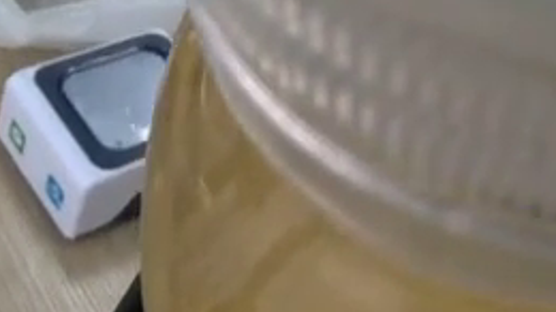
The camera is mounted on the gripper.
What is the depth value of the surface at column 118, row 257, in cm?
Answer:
Its depth is about 44.6 cm.
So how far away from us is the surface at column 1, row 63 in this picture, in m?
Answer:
0.523 m, roughly.
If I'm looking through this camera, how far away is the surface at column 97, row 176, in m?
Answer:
It's roughly 0.406 m from the lens.
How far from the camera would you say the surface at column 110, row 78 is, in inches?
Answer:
The camera is 18.1 in from the surface at column 110, row 78.
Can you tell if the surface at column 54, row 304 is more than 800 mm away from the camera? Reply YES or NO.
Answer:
NO
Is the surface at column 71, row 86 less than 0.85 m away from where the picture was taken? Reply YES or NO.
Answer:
YES
